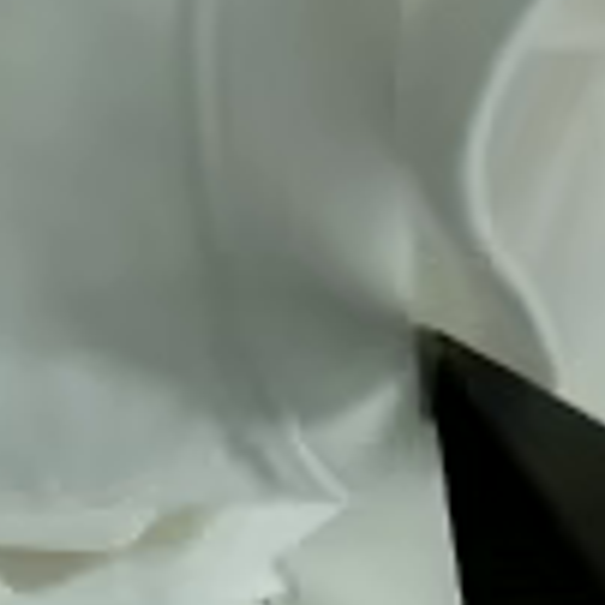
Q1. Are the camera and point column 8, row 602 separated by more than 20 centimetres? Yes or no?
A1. yes

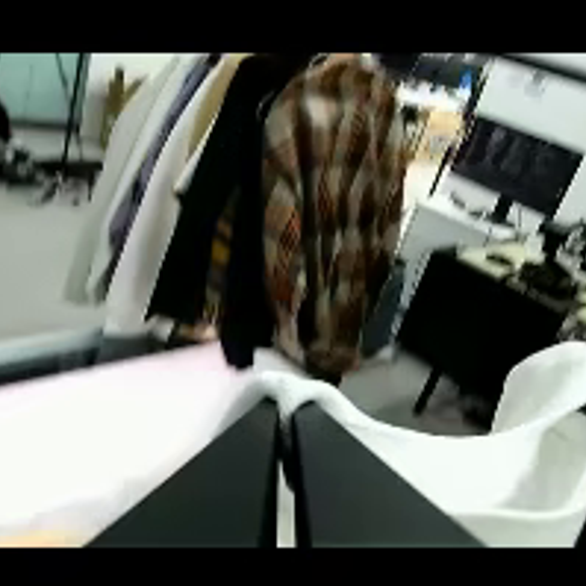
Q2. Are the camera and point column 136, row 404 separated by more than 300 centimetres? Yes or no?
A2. no

